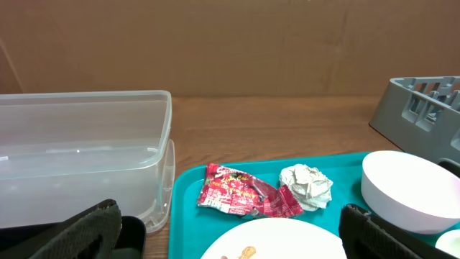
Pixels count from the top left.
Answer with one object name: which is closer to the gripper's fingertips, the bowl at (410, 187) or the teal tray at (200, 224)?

teal tray

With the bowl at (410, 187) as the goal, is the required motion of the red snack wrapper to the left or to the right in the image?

right

